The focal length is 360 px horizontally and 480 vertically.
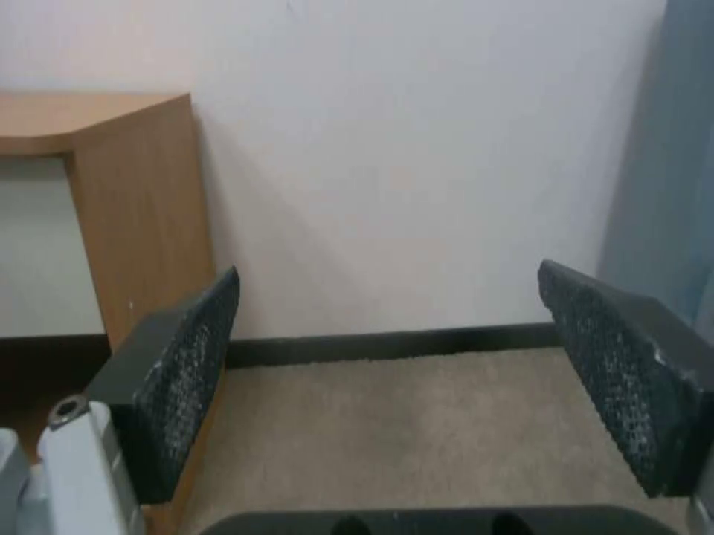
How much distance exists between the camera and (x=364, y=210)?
726 mm

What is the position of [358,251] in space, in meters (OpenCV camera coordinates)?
(0.002, -0.024, 0.751)

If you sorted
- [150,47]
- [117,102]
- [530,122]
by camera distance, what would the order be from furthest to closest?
[530,122]
[150,47]
[117,102]

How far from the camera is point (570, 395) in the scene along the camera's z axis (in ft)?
2.467

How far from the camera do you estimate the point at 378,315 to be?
0.805 metres

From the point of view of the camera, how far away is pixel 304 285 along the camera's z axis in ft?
2.504

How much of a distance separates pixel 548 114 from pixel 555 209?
157 millimetres

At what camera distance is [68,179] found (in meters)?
0.341

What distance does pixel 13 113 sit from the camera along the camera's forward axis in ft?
1.383

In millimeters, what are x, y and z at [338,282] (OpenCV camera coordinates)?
(-41, 25, 770)

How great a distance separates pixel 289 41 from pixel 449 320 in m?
0.546

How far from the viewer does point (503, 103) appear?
689mm

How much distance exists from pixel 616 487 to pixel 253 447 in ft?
2.071

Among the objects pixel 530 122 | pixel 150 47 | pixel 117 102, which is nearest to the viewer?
pixel 117 102

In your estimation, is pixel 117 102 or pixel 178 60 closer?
pixel 117 102

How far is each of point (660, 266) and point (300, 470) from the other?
2.362 feet

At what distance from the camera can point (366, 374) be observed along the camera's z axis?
79.2cm

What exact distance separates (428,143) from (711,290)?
20.91 inches

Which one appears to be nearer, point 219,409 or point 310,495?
point 310,495

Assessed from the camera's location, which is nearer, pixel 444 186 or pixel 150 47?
pixel 150 47

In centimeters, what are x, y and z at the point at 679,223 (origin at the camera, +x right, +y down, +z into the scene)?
(57.3, -5.8, 63.4)

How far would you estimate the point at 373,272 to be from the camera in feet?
2.528

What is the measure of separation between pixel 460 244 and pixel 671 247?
374mm
